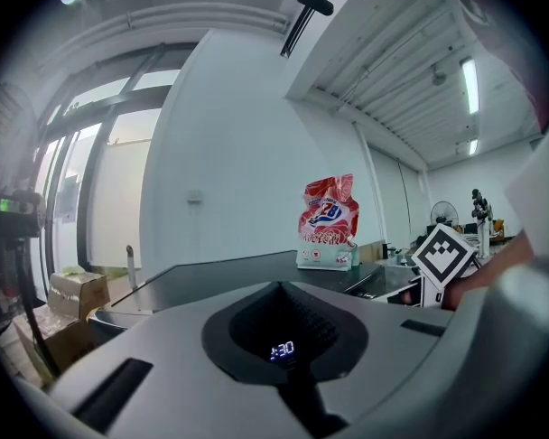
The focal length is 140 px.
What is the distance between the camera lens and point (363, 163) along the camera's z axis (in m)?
1.557

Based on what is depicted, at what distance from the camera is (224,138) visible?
3.126ft

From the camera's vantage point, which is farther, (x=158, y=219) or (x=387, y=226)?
(x=387, y=226)

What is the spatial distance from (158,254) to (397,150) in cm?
413.8

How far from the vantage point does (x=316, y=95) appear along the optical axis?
1285 mm

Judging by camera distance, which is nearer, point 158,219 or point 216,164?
point 158,219

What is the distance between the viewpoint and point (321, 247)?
12.67 inches

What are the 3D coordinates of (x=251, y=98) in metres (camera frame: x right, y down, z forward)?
(-0.236, -1.212, 1.078)

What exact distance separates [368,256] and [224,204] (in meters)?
1.489

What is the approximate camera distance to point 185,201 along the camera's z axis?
824 mm

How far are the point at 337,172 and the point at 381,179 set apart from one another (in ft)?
4.677

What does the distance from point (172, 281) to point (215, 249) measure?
580 mm

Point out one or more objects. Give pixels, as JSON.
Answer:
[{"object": "lit display", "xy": [283, 351]}]

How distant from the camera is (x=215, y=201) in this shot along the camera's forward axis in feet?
2.927

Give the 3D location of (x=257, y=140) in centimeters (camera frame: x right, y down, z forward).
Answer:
(-14.3, -66.7, 104.9)

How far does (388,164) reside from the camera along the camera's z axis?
223.4 cm

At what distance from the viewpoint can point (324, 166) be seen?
1.271 metres
